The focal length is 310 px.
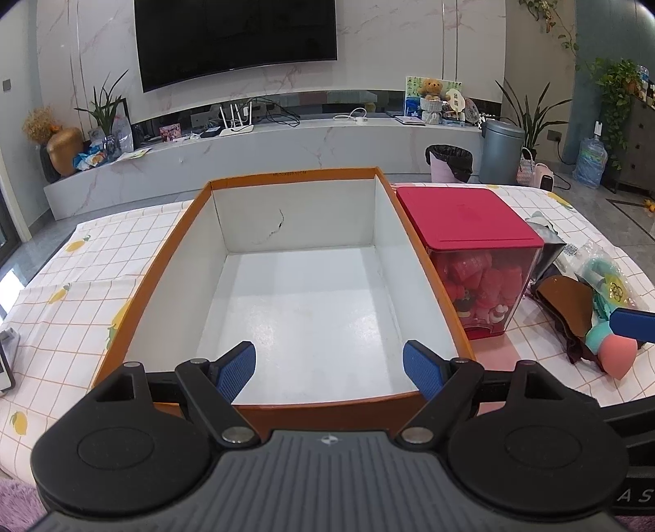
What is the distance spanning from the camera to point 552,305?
0.26 m

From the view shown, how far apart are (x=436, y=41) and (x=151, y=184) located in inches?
77.87

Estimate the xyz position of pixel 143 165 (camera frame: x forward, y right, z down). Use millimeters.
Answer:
(1527, -1122, -650)

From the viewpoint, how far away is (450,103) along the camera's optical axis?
157.3 centimetres

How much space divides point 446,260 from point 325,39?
1.68 meters

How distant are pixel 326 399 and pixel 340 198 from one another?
9.17 inches

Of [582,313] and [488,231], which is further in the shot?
[582,313]

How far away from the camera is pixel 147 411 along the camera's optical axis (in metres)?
0.06

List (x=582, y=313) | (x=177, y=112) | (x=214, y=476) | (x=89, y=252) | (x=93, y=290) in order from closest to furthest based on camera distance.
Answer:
1. (x=214, y=476)
2. (x=582, y=313)
3. (x=93, y=290)
4. (x=89, y=252)
5. (x=177, y=112)

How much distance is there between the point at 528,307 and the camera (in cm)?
30.9

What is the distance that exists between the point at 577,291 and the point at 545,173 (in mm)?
1390

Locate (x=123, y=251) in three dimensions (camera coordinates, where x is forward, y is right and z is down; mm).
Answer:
(437, -349, -37)

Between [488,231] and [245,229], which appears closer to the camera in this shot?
[488,231]

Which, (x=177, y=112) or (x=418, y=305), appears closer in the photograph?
(x=418, y=305)

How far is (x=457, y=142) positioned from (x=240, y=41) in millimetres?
1391

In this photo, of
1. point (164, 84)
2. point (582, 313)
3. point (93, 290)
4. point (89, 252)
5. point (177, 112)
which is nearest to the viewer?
point (582, 313)

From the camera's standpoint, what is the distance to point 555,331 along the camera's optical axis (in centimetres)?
27.6

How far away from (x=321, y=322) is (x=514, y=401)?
0.25 m

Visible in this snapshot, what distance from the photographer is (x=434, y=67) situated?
4.945 feet

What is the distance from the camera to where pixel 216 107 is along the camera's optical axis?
5.215 feet

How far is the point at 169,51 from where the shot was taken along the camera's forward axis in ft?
4.07

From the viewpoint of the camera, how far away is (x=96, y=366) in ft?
0.84

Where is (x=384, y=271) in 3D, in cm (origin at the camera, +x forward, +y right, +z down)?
(35.9, 6.7, -0.2)
